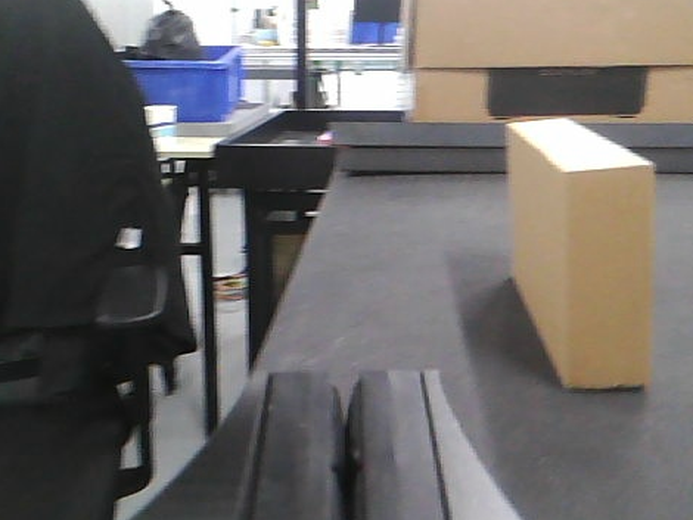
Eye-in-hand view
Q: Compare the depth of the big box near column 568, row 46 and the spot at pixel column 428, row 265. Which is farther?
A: the big box near column 568, row 46
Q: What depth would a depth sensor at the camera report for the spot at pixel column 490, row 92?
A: about 116 cm
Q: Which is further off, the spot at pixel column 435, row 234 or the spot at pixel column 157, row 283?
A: the spot at pixel column 157, row 283
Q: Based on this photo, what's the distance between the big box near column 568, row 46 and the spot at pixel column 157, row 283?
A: about 73 cm
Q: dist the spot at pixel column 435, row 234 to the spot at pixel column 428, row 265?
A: about 11 cm
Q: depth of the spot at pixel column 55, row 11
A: about 107 cm
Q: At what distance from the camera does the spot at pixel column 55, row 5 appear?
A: about 107 cm
